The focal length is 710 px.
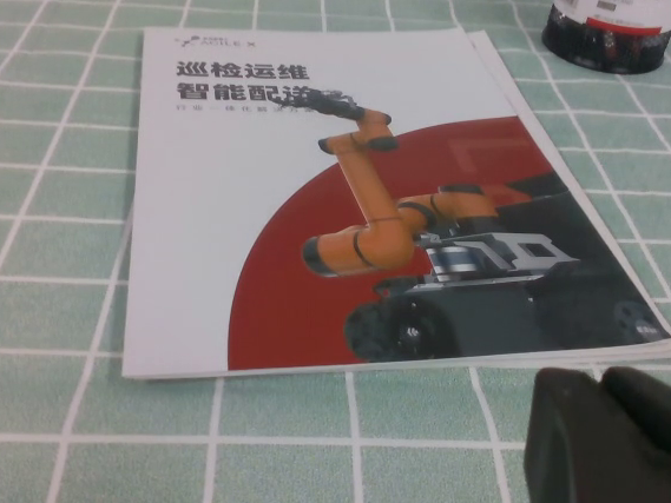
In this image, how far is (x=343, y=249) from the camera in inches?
12.66

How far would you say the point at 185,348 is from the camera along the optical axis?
27.1 centimetres

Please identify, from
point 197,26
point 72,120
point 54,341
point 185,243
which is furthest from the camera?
point 197,26

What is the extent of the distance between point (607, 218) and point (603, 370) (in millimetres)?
106

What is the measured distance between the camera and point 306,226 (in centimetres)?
33.2

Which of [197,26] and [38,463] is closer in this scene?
[38,463]

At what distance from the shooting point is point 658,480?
7.6 centimetres

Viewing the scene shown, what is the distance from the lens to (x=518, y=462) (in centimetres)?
24.7

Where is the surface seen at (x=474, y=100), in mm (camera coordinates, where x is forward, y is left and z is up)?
(436, -83, 91)

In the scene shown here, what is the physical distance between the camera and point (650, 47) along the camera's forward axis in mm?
476

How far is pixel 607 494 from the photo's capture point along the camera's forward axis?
0.235 ft

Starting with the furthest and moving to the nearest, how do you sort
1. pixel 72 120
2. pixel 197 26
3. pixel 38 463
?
pixel 197 26, pixel 72 120, pixel 38 463

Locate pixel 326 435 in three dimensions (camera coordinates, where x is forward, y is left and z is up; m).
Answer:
(0.248, 0.003, -0.064)

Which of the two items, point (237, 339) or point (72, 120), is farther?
point (72, 120)

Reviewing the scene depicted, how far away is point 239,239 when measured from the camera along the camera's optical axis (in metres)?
0.32

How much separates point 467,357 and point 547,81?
0.26 meters

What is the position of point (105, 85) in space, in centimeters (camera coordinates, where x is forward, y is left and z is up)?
(42.2, 13.5, 9.8)

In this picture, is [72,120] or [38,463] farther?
[72,120]

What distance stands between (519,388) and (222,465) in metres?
0.12

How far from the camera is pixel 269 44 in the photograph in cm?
47.5

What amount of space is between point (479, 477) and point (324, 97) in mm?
256

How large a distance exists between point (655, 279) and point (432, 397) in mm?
132

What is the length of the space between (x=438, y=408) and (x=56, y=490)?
0.13 meters
